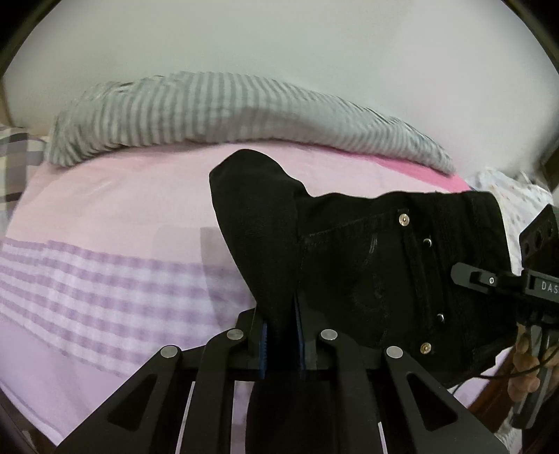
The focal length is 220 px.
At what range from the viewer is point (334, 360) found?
6.5 centimetres

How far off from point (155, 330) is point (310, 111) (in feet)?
1.222

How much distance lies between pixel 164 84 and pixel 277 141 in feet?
0.749

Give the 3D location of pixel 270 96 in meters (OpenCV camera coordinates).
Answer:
(-0.015, -0.216, 0.286)

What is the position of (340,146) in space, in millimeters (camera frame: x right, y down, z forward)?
(114, -170, 376)

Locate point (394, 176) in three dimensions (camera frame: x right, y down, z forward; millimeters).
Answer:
(241, -125, 400)

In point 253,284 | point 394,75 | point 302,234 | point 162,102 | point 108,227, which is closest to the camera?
point 253,284

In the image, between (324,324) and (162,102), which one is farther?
(162,102)

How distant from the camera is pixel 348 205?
150 millimetres

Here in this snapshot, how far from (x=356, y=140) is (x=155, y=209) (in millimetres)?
360

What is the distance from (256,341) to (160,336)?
0.510 feet

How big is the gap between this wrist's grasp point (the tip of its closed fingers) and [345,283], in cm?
4.2

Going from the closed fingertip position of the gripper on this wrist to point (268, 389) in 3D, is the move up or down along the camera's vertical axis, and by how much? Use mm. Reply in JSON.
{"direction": "down", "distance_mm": 48}

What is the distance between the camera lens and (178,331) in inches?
7.03

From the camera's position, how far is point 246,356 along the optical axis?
0.231ft

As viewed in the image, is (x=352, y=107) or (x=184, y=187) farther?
(x=352, y=107)

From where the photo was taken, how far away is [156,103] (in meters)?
0.233

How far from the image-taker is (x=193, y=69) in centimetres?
33.2

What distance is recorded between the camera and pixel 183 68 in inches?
12.76

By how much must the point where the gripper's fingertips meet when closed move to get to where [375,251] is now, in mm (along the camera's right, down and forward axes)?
(65, -24, 8)

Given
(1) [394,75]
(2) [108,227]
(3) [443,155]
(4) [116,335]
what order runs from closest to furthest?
(4) [116,335], (2) [108,227], (1) [394,75], (3) [443,155]

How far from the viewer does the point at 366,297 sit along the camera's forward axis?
0.427 feet

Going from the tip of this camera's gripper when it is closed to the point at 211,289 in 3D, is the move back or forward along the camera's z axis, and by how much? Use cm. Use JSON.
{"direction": "forward", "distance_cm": 7.9}

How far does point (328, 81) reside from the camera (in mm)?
394

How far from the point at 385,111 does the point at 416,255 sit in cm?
50.6

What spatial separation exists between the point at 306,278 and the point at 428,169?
558 millimetres

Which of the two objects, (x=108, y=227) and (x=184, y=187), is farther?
(x=184, y=187)
